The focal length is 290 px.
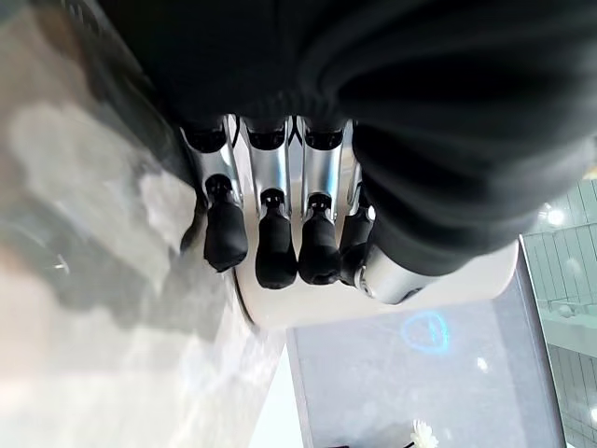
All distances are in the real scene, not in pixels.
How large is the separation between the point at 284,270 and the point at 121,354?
67mm

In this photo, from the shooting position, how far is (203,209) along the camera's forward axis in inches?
4.65

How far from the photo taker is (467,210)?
0.202ft

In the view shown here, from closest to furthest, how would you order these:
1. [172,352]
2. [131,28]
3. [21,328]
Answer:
[21,328] < [131,28] < [172,352]

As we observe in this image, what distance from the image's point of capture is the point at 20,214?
0.04m

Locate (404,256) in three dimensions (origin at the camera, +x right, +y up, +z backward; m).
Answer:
(0.031, -0.004, -0.090)

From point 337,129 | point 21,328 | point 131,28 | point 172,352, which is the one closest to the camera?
point 21,328

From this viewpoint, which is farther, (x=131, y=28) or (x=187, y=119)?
(x=187, y=119)

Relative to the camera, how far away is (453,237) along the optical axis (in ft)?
0.24

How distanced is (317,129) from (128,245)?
0.262 feet

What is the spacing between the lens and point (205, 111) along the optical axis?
0.09 metres

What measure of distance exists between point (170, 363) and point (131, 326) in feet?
0.07

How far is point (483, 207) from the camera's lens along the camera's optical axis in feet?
0.20

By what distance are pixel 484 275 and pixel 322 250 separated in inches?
3.91

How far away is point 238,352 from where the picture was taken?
0.16m

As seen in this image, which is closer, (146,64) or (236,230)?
(146,64)

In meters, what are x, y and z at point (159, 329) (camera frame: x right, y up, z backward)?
(-0.040, -0.024, -0.081)

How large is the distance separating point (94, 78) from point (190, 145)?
0.149ft

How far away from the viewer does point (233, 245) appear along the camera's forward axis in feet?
0.35

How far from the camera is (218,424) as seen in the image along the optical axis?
0.399 ft

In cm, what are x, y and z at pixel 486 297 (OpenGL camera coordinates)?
(10.4, -3.1, -16.8)

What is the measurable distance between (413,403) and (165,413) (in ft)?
1.41

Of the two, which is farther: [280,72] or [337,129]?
[337,129]
